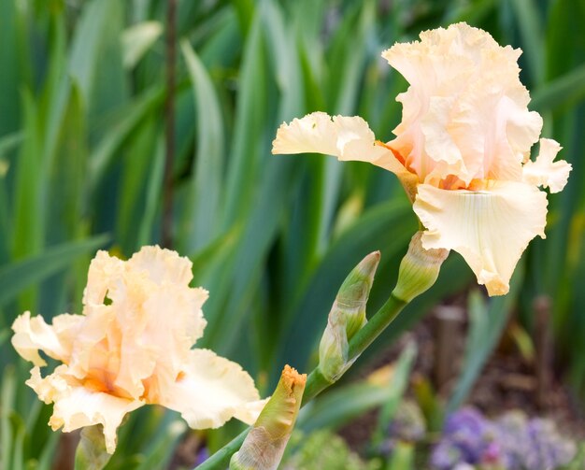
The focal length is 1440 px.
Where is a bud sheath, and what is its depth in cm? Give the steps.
Position in the image: (346, 319)
Opposite edges: (326, 378), (370, 253)
Apparent size = sqrt((370 - 326)^2 + (378 - 253)^2) = 133 px
Physical size: about 6.1 cm
Depth = focal length * physical size / apparent size = 1440 * 6.1 / 133 = 66.0 cm
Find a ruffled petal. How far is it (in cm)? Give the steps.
Position in the image: (463, 107)
Opposite edges: (436, 29), (483, 178)
Apparent size = sqrt((483 - 436)^2 + (178 - 29)^2) = 156 px
Physical size: about 7.3 cm
Depth = focal length * physical size / apparent size = 1440 * 7.3 / 156 = 67.4 cm
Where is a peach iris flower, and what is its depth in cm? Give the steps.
Position in the image: (454, 149)
Opposite edges: (384, 51), (541, 236)
Apparent size = sqrt((541 - 384)^2 + (236 - 51)^2) = 243 px
Physical size: about 11.2 cm
Depth = focal length * physical size / apparent size = 1440 * 11.2 / 243 = 66.4 cm
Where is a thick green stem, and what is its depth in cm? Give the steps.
Position in the image: (376, 325)
Opposite edges: (349, 355), (400, 299)
Apparent size = sqrt((400 - 349)^2 + (355 - 299)^2) = 76 px
Physical size: about 3.4 cm
Depth = focal length * physical size / apparent size = 1440 * 3.4 / 76 = 64.4 cm
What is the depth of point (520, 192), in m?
0.649
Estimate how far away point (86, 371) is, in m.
0.705
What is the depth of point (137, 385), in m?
0.696
